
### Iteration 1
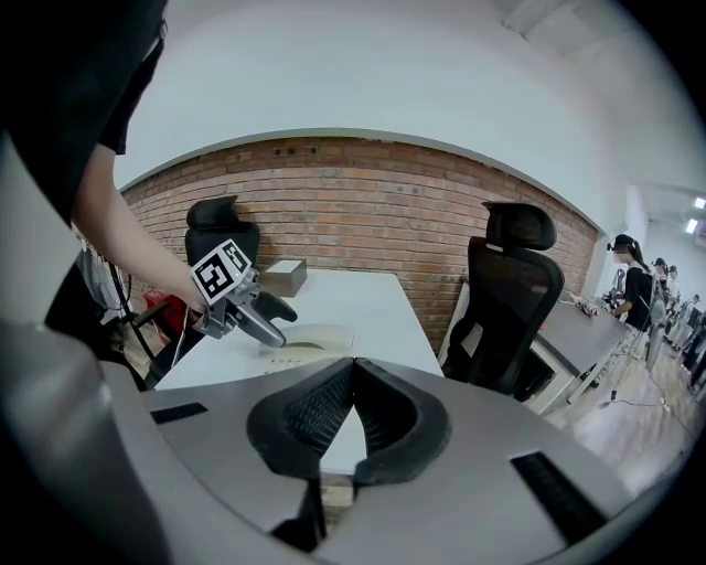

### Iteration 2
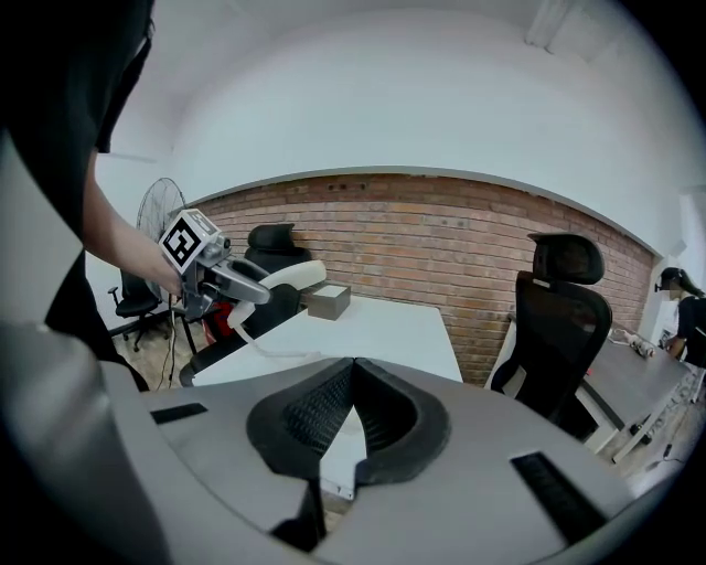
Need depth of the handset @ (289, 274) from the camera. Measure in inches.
10.0in.
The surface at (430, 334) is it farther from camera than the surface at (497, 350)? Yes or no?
No.
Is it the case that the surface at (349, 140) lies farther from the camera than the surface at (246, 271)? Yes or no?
Yes.
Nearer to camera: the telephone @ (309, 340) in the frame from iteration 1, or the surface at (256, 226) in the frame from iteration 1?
The telephone @ (309, 340) in the frame from iteration 1.
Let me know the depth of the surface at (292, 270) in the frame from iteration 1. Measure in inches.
24.1in.
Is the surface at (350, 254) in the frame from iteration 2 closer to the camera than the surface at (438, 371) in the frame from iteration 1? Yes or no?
No.
